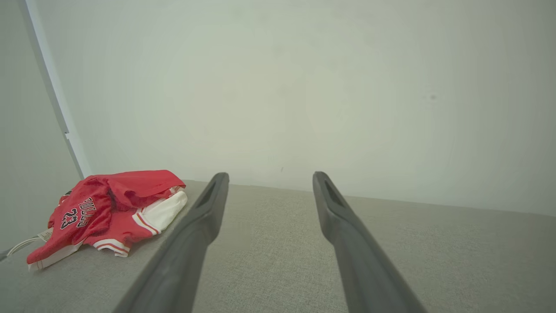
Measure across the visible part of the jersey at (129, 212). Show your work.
Actual size ~ 26.5 cm
Opposite edges: (47, 225), (186, 204)
Size in the image = sqrt((186 - 47)**2 + (225 - 204)**2) = 141 px
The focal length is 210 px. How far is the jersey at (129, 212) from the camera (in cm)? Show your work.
Distance = focal length * actual size / size in the image = 210 * 26.5 / 141 = 39.5 cm
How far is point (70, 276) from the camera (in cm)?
31.7
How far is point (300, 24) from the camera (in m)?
0.504
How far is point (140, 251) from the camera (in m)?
0.344
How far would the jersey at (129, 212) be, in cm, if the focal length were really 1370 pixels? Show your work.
Distance = focal length * actual size / size in the image = 1370 * 26.5 / 141 = 257.5 cm
